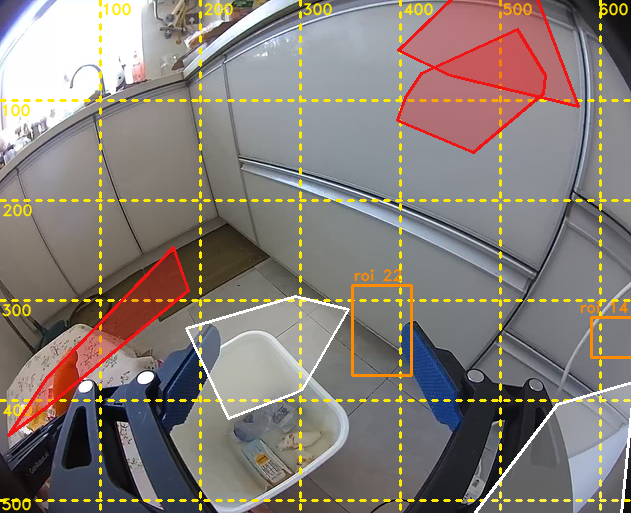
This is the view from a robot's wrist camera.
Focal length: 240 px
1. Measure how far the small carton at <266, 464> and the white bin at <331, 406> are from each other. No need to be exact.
278mm
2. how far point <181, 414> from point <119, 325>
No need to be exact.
963mm
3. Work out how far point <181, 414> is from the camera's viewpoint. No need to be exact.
64mm
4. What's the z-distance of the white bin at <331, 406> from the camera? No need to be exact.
263mm
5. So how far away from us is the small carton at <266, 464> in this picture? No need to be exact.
362mm
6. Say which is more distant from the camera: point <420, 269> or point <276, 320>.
point <276, 320>
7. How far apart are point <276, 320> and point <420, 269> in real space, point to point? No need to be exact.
478mm
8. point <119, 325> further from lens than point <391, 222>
yes
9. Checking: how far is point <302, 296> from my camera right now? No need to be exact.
780mm
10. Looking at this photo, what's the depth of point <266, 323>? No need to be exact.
706mm
